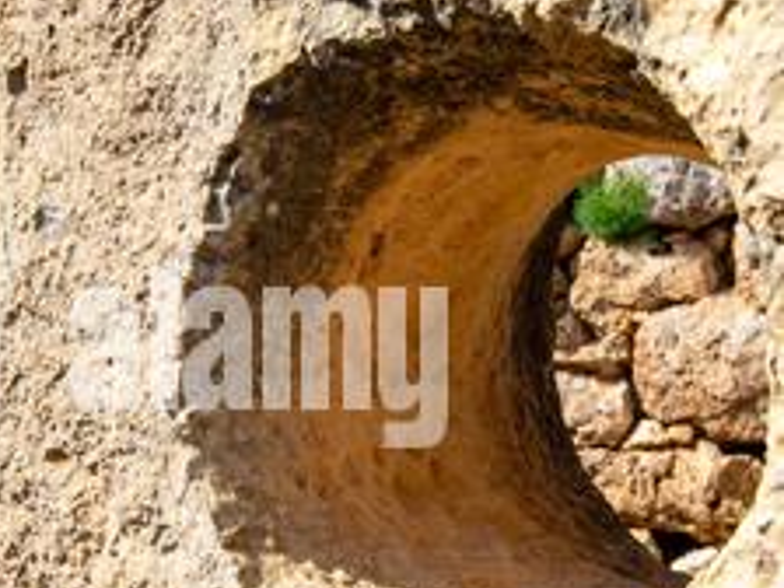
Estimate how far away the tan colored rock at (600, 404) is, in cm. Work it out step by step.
Edge pixels: (560, 404), (635, 404)
True size ≈ 22.0 cm
Size in the image = 635 − 560 = 75 px
Focal length ≈ 2010 px
Distance = focal length × true size ÷ size in the image = 2010 × 22.0 ÷ 75 = 589.6 cm
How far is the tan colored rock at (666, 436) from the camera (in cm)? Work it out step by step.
Edge pixels: (631, 432), (700, 438)
True size ≈ 19.8 cm
Size in the image = √((700 − 631)² + (438 − 432)²) = 69 px
Distance = focal length × true size ÷ size in the image = 2010 × 19.8 ÷ 69 = 576.8 cm
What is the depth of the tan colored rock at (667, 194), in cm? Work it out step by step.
Edge pixels: (606, 174), (726, 183)
True size ≈ 34.0 cm
Size in the image = √((726 − 606)² + (183 − 174)²) = 120 px
Distance = focal length × true size ÷ size in the image = 2010 × 34.0 ÷ 120 = 569.5 cm
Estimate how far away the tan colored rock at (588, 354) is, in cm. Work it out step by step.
Edge pixels: (554, 368), (631, 350)
True size ≈ 23.0 cm
Size in the image = √((631 − 554)² + (368 − 350)²) = 79 px
Distance = focal length × true size ÷ size in the image = 2010 × 23.0 ÷ 79 = 585.2 cm
